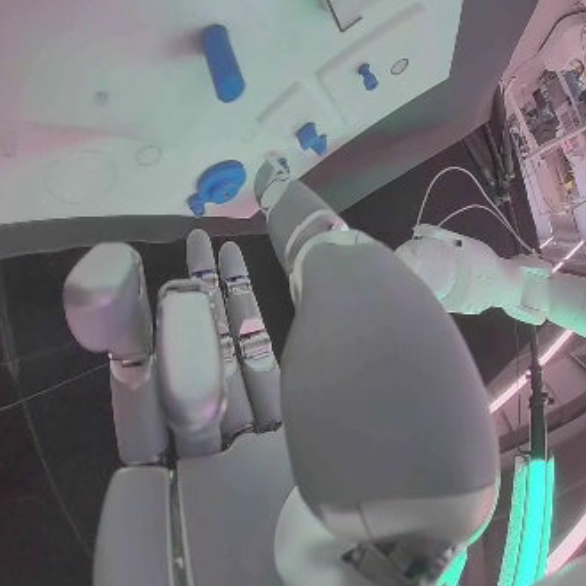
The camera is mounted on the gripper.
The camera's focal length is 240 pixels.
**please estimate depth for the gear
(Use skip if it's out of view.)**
Roughly 26.0cm

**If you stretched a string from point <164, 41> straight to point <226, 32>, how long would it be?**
Roughly 3.8cm

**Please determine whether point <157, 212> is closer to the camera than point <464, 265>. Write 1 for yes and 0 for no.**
1

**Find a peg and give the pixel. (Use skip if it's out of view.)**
<221, 63>

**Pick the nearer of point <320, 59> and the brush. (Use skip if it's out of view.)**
skip

